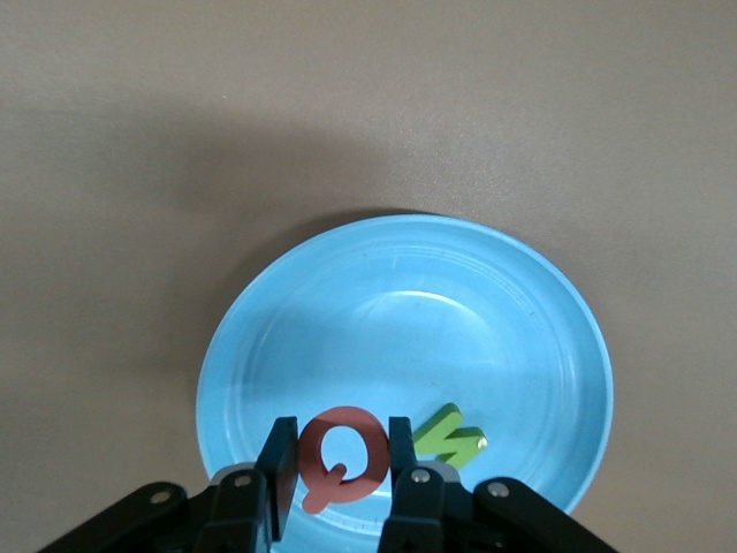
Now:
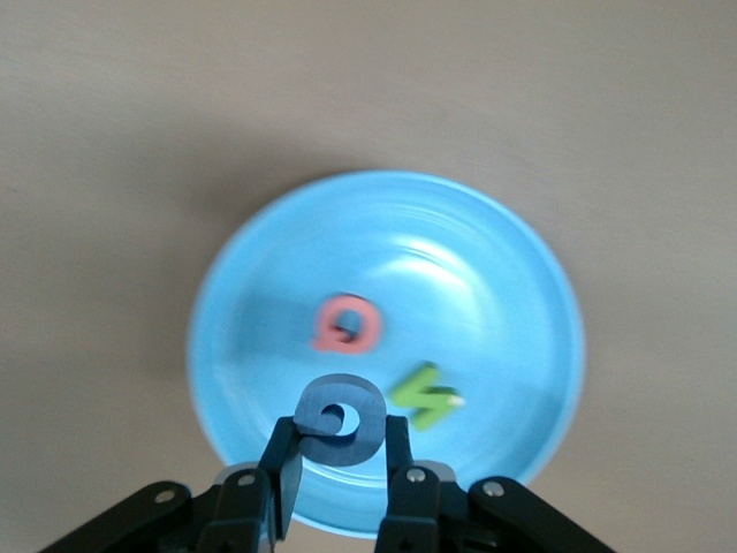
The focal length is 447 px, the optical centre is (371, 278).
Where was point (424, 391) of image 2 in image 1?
[449, 436]
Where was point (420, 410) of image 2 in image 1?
[446, 455]
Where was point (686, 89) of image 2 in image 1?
[702, 95]
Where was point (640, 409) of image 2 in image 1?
[676, 431]
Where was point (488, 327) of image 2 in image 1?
[510, 362]
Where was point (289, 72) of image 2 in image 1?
[279, 113]
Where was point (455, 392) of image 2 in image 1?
[481, 432]
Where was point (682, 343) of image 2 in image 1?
[715, 360]
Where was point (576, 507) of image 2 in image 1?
[615, 537]
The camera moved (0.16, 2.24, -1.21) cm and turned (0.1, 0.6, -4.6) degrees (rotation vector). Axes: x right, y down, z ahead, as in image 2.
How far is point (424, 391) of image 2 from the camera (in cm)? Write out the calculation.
In image 1: (449, 436)
Lens distortion: small
With the camera's turn undone = (449, 436) rotated by (-0.1, -0.6, 4.6) degrees = (431, 442)
Disparity in y = 442 − 391 = 51 px
Pixels from centre = 442 − 278 = 164 px
Depth = (focal length × move down − pixels from centre × move ahead) ÷ disparity = (447 × 2.24 − 164 × (-1.21)) ÷ 51 = (1001.28 − (-198.44)) ÷ 51 = 1199.72 ÷ 51 = 23.5 cm
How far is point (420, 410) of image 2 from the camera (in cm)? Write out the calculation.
In image 1: (446, 455)
Lens distortion: small
With the camera's turn undone = (446, 455) rotated by (-0.1, -0.6, 4.6) degrees = (427, 461)
Disparity in y = 461 − 410 = 51 px
Pixels from centre = 461 − 278 = 183 px
Depth = (focal length × move down − pixels from centre × move ahead) ÷ disparity = (447 × 2.24 − 183 × (-1.21)) ÷ 51 = (1001.28 − (-221.43)) ÷ 51 = 1222.71 ÷ 51 = 24.0 cm
